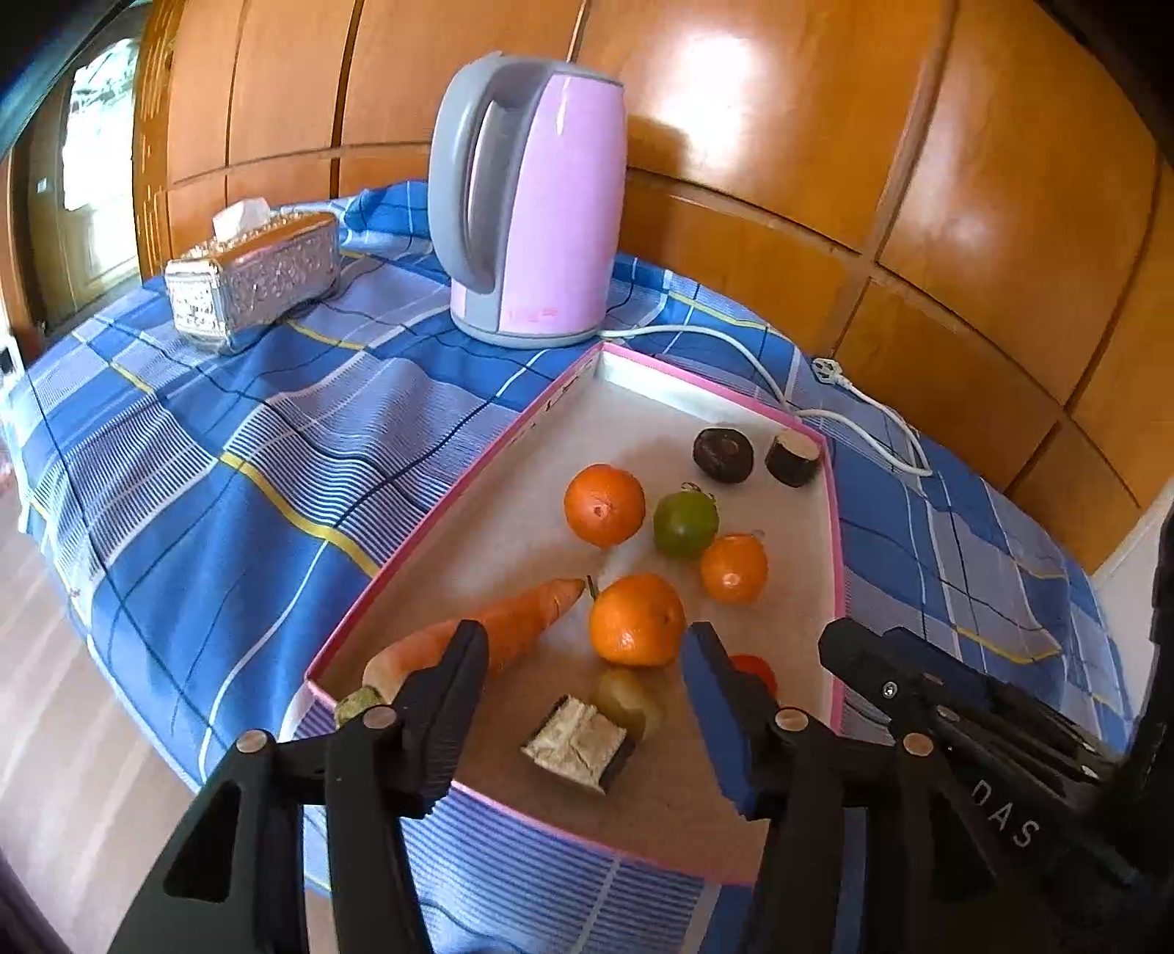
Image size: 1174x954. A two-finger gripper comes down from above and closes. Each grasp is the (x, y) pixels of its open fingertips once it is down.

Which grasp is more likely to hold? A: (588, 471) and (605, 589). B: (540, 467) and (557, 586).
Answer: A

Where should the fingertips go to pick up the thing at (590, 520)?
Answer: [[561, 487], [640, 562]]

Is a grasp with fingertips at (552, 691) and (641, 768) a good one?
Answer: Yes

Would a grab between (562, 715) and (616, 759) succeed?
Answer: No

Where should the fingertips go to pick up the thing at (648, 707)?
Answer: [[534, 690], [645, 782]]

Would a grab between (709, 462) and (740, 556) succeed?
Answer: No

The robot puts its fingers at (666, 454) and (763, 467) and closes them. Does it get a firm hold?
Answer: Yes

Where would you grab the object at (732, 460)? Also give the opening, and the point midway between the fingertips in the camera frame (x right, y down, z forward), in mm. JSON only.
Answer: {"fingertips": [[670, 463], [760, 461]], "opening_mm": 75, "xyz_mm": [89, -32, 285]}

